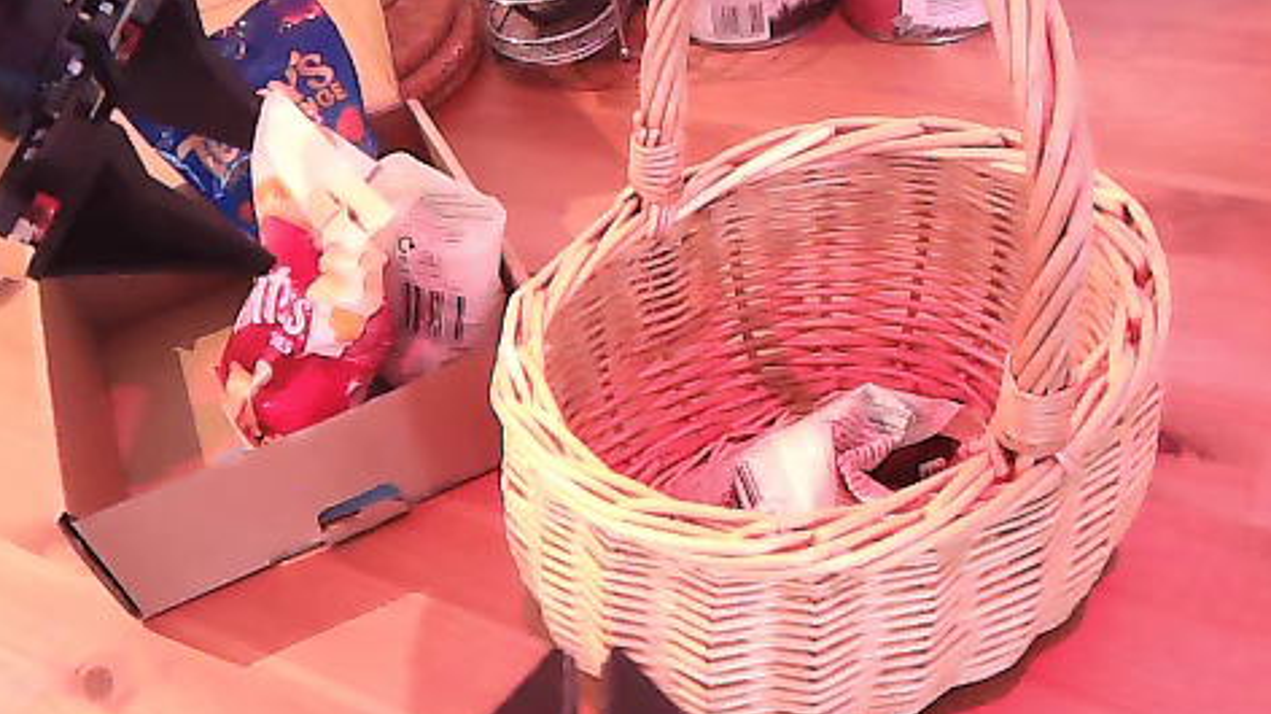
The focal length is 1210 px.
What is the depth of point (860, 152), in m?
0.430
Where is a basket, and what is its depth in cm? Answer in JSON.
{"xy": [817, 588], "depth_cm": 32.9}
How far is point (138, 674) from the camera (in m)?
0.482
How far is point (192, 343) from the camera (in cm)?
61.6
